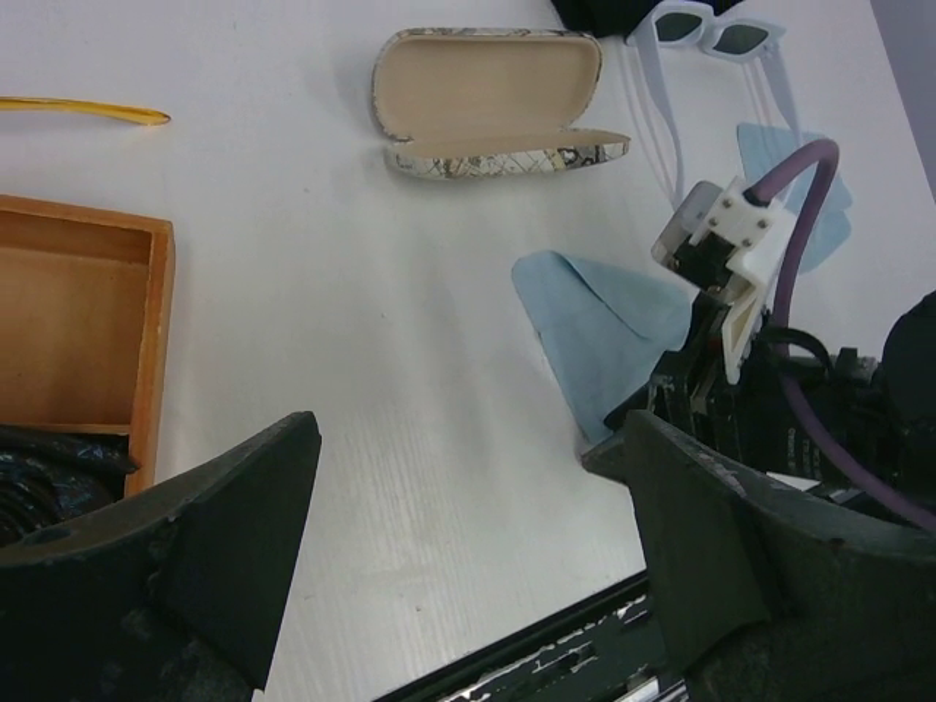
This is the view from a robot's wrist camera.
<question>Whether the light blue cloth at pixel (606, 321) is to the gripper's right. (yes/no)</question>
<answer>Yes</answer>
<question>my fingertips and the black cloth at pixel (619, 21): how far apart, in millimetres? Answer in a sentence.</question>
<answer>The gap between the jaw tips and the black cloth at pixel (619, 21) is about 387 mm.</answer>
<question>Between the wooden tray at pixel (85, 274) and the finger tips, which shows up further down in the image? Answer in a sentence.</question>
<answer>In the image, the finger tips appear further down.</answer>
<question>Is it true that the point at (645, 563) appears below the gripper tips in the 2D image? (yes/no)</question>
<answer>Yes.</answer>
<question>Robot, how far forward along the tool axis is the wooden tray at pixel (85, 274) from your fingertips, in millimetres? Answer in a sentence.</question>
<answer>Projected onto the approach axis, the distance from the fingertips to the wooden tray at pixel (85, 274) comes to 112 mm.</answer>
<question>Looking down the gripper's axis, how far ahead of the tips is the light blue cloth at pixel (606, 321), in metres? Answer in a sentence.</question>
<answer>The remaining forward travel before the fingers are even with the light blue cloth at pixel (606, 321) is 0.181 m.</answer>
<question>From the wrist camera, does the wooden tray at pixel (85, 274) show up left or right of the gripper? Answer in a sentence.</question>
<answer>Relative to my fingers, the wooden tray at pixel (85, 274) is on my left.</answer>
